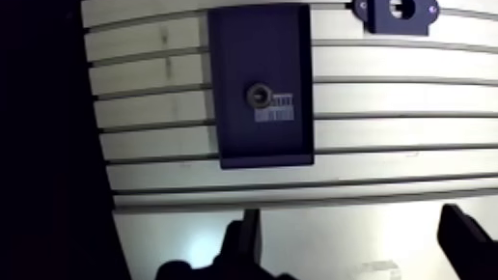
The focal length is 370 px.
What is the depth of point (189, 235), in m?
0.55
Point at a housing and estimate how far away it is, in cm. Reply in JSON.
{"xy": [398, 23], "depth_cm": 42.7}
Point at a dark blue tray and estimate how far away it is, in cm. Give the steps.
Position in the image: (265, 45)
Endpoints: (211, 88), (311, 83)
Apparent size = √((311 - 211)² + (88 - 83)²) = 100 px
Physical size ≈ 12.7 cm
Depth = focal length × physical size / apparent size = 370 × 12.7 / 100 = 47.0 cm
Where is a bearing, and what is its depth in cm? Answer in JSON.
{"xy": [259, 93], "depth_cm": 47.4}
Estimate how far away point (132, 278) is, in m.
0.58
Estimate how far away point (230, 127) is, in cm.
49.4
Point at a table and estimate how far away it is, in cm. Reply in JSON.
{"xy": [430, 142], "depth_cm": 51.4}
